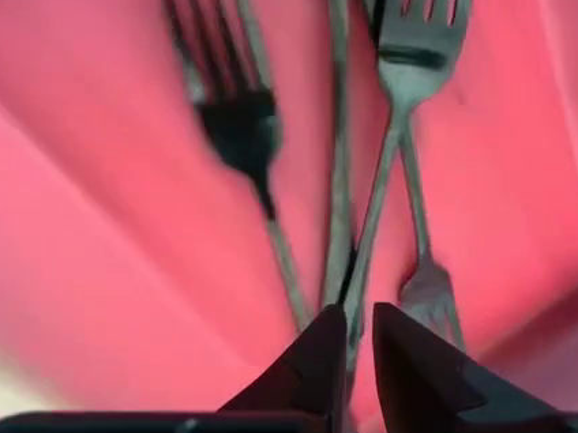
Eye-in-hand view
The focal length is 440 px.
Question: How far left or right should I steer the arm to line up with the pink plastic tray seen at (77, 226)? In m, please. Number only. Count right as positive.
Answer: -0.089

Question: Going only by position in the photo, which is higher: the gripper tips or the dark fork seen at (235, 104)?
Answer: the dark fork seen at (235, 104)

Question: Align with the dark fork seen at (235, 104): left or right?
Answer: left

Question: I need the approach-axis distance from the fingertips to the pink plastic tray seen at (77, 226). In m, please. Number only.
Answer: 0.039

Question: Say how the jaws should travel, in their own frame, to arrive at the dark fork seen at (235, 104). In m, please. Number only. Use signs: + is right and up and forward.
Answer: [-0.038, 0.048, 0.053]

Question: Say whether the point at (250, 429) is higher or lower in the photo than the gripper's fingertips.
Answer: lower

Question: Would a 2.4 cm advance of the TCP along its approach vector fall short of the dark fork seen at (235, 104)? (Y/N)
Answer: Y

